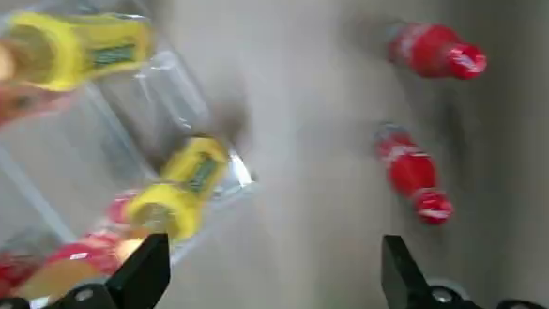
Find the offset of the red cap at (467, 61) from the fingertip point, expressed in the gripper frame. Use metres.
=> 0.143 meters right, 0.082 meters up and 0.150 meters forward
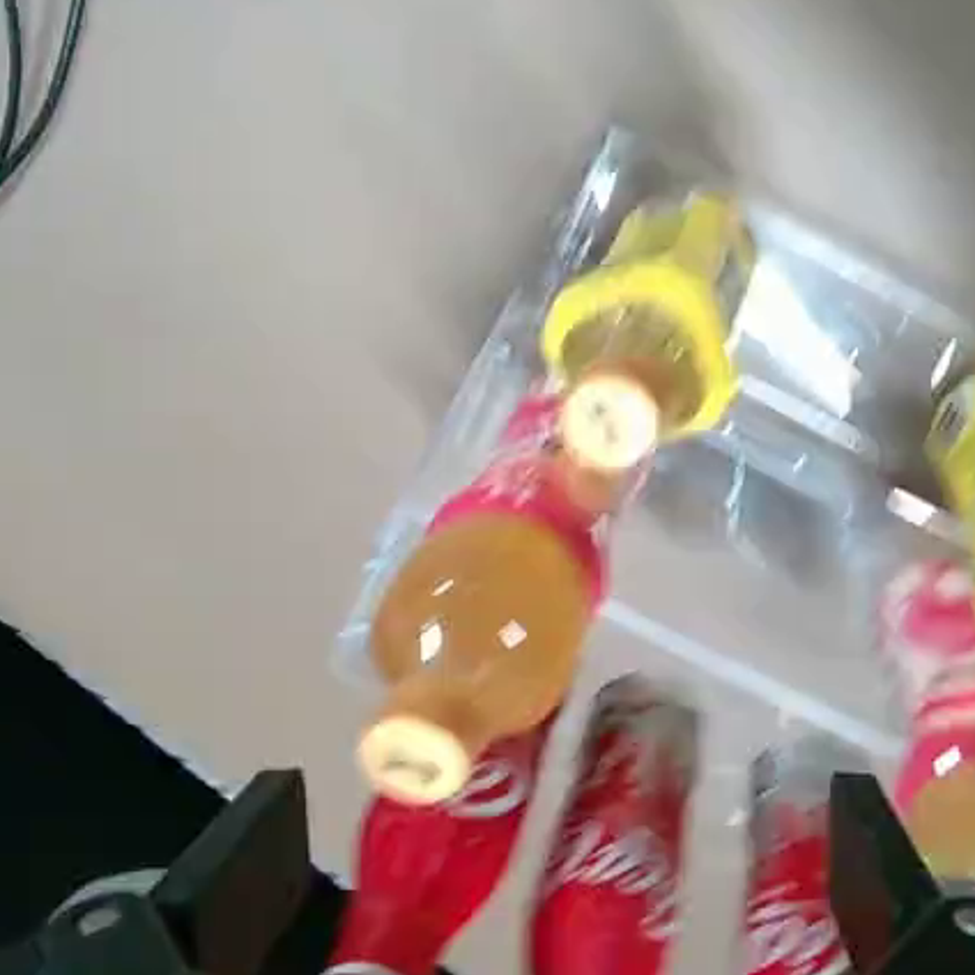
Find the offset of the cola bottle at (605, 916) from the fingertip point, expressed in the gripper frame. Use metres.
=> 0.001 meters right, 0.102 meters down and 0.122 meters forward
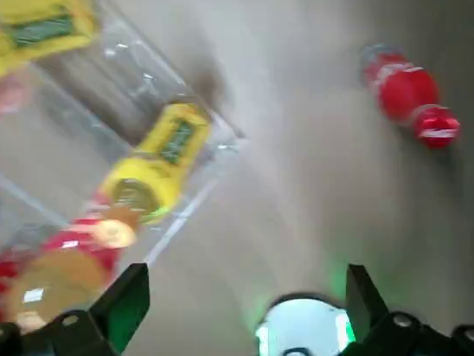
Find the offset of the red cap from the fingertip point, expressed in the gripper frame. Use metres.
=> 0.122 meters right, 0.065 meters up and 0.084 meters forward
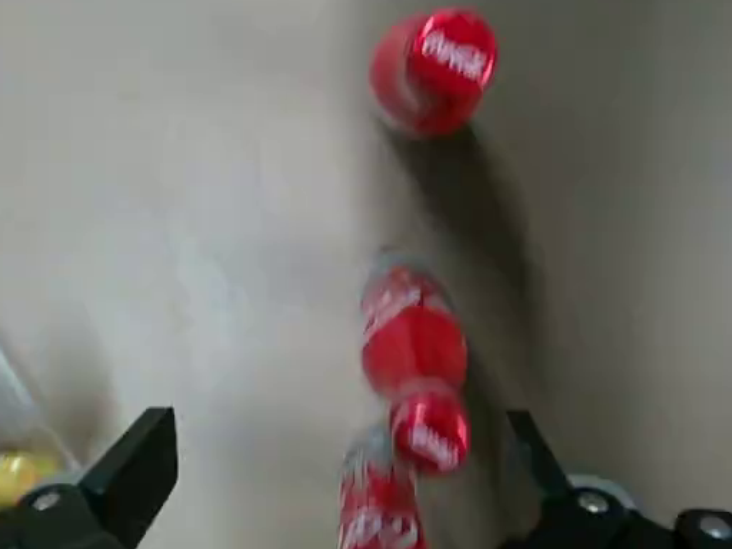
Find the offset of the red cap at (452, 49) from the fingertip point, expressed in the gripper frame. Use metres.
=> 0.033 meters right, 0.107 meters up and 0.033 meters forward
